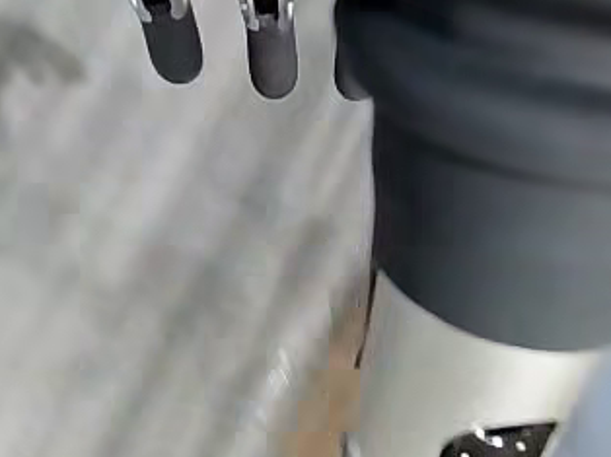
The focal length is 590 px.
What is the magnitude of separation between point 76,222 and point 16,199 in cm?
5.3

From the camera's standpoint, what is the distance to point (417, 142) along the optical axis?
69mm

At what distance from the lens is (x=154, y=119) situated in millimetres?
604

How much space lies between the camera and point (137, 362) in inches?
23.54

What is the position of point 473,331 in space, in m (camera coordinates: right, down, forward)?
(0.023, 0.014, 0.078)

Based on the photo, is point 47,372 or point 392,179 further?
point 47,372

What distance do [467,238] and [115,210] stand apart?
55.0 cm

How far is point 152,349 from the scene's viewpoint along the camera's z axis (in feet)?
1.983

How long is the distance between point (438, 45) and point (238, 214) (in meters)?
0.598

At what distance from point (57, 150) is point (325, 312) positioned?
0.346 meters

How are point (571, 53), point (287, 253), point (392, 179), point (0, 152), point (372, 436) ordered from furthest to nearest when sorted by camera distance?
point (287, 253) > point (0, 152) > point (372, 436) > point (392, 179) > point (571, 53)

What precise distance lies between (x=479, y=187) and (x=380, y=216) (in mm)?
19

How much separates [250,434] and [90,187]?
0.320m

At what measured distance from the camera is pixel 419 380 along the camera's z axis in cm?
8.6

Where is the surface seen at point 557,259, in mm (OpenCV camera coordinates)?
(30, 4, 68)

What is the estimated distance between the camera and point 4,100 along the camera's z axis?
1.744ft

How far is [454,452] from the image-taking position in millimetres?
90

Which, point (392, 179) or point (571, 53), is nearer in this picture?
point (571, 53)

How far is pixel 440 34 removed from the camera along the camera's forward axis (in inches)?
2.40

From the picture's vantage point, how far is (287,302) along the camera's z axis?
687mm

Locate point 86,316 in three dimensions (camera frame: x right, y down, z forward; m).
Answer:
(-0.205, 0.083, 0.570)

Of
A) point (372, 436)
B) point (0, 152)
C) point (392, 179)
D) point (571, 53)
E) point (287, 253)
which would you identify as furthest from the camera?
point (287, 253)

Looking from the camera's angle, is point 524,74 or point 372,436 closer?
point 524,74
